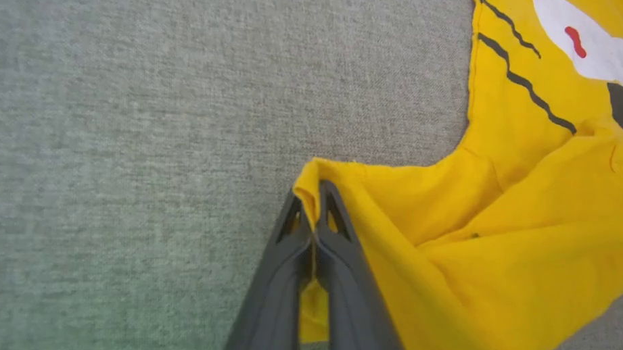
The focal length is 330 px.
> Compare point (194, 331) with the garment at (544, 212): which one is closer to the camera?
Point (194, 331).
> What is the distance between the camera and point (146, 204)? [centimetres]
Approximately 9.8 cm.
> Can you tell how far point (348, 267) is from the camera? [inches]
Approximately 2.8 in.
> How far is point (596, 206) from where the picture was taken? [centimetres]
Approximately 15.1 cm.
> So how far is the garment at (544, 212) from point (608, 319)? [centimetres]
Approximately 7.9 cm.
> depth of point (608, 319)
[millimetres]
Approximately 163 mm.
